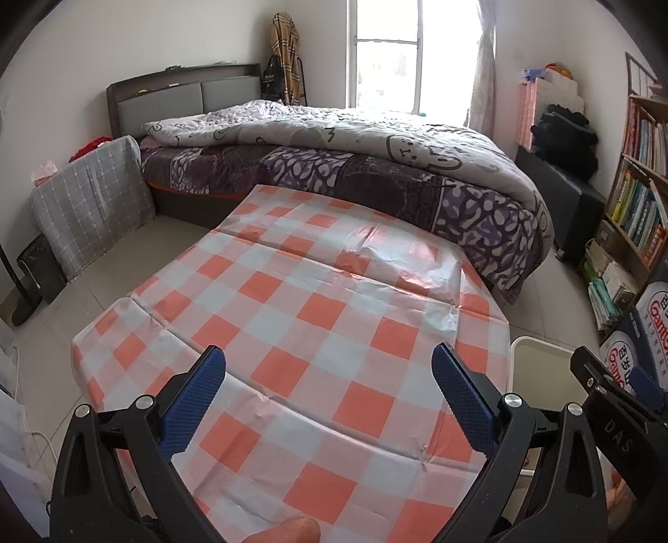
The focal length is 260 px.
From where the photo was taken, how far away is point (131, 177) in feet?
3.282

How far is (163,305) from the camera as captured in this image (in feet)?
1.261

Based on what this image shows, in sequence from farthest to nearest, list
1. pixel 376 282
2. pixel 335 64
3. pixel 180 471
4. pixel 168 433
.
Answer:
1. pixel 335 64
2. pixel 376 282
3. pixel 180 471
4. pixel 168 433

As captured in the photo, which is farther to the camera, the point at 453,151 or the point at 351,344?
the point at 453,151

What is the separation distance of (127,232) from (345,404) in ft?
4.823

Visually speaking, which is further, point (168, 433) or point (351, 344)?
point (351, 344)

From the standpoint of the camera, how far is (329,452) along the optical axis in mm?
231

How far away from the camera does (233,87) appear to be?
1.705 metres

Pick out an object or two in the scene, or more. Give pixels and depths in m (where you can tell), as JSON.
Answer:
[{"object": "grey checked cover", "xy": [92, 201]}, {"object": "orange-and-white checked cloth", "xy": [317, 334], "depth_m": 0.353}]

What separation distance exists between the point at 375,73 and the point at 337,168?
2.345 meters

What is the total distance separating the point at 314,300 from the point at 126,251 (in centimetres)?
118.3

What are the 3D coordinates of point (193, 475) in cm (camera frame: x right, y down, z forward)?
(-15.2, 22.2, 19.3)

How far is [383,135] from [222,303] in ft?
2.034

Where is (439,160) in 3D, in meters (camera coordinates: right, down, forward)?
(0.294, -0.310, 0.591)

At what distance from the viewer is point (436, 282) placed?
1.403 feet

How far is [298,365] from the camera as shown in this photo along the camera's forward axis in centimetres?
31.6

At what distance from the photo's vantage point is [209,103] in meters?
1.578

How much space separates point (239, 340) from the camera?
1.124 ft
